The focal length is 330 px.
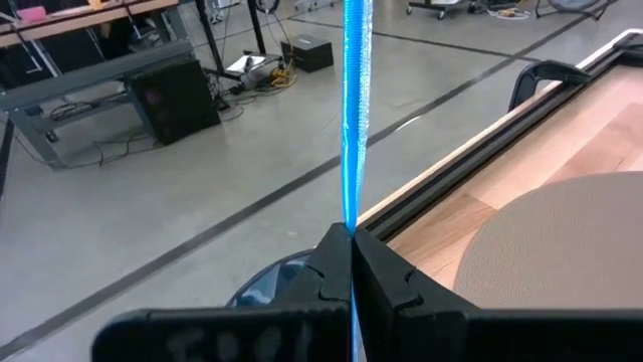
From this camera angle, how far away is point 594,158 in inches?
12.94

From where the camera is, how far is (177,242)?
152.1cm

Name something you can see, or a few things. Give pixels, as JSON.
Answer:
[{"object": "blue utensil", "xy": [354, 120]}]

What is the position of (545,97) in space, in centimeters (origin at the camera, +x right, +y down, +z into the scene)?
(27.9, -11.0, 40.8)

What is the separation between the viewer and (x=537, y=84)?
17.46 inches

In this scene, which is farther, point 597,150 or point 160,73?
point 160,73

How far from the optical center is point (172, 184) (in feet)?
6.233

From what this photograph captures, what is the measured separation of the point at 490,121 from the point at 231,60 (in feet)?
8.256

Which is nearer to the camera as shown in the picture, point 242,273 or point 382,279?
point 382,279

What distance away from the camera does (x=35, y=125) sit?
2156 mm

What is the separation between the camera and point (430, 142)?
1869 mm

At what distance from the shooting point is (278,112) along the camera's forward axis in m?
2.455

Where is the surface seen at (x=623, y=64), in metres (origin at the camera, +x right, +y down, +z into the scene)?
(0.441, -0.175, 0.475)

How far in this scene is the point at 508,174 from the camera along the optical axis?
1.078 ft

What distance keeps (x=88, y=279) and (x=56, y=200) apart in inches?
33.06

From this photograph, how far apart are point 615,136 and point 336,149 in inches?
63.95

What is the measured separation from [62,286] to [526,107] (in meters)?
1.810
